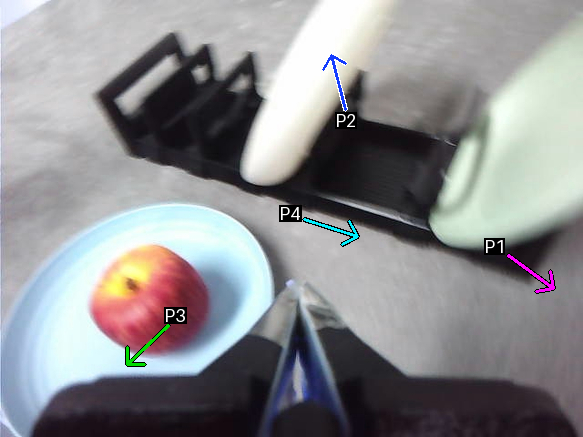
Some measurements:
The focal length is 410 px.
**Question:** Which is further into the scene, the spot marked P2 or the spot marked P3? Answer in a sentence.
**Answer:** I think the spot marked P3.

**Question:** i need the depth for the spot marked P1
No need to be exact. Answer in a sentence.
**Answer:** I'd estimate 30 centimetres.

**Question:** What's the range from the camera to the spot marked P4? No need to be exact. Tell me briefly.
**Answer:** 35 centimetres from the camera.

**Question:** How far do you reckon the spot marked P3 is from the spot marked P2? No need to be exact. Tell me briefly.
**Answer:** approx 25 centimetres

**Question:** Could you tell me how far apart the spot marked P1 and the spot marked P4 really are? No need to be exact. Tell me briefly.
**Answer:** Just about 15 centimetres.

